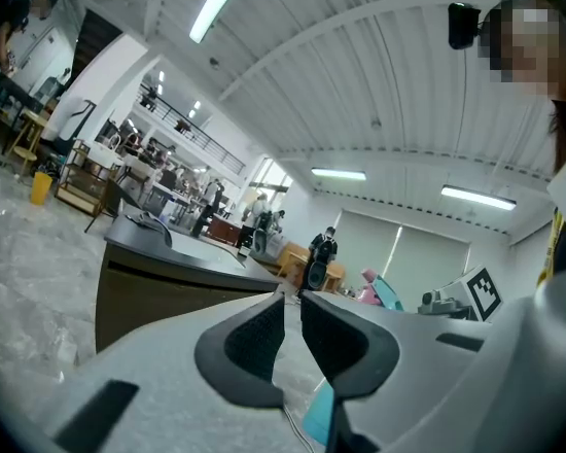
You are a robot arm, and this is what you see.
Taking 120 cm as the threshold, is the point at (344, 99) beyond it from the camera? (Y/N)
Y
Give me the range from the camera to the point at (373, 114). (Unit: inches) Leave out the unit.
61.4
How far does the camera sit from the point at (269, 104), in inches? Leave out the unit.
88.2
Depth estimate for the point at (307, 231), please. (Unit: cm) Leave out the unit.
479.0
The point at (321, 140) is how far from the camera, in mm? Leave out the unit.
2629
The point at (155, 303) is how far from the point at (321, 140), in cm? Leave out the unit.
312.6
